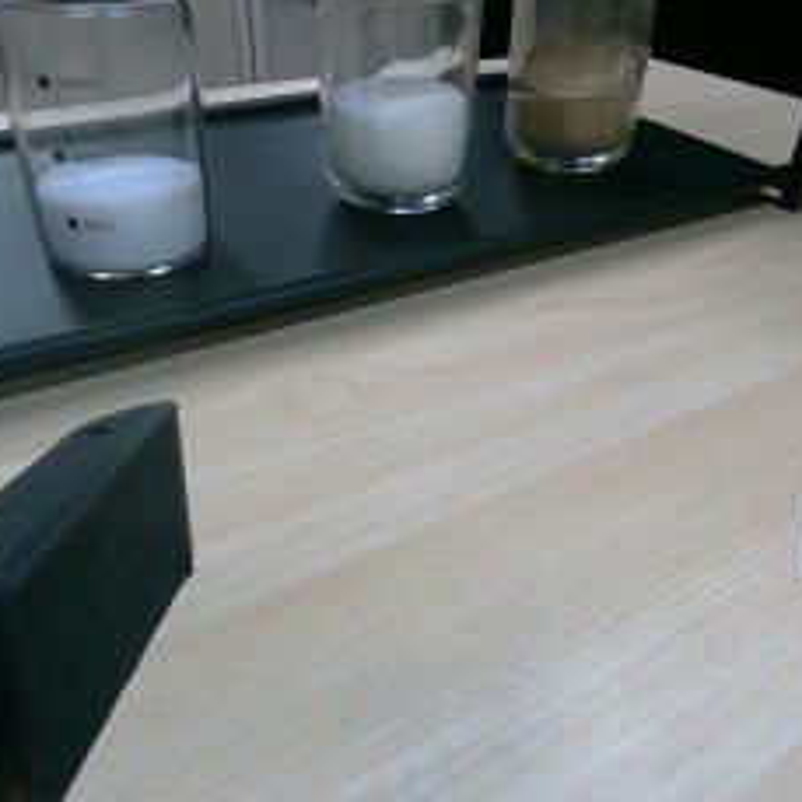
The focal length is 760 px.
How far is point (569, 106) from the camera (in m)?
0.32
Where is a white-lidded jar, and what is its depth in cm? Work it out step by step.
Position in the image: (397, 82)
Edge pixels: (320, 87), (474, 87)
Span in the image = 474 - 320 = 154 px
True span ≈ 5.7 cm
Distance from the camera = focal length * true span / span in the image = 760 * 5.7 / 154 = 28.1 cm
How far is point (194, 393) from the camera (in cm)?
21.5
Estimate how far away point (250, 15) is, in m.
1.57
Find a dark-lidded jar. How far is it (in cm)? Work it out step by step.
Position in the image: (103, 127)
Edge pixels: (13, 125), (198, 111)
Span in the image = sqrt((198 - 13)^2 + (125 - 111)^2) = 186 px
True span ≈ 5.3 cm
Distance from the camera = focal length * true span / span in the image = 760 * 5.3 / 186 = 21.7 cm
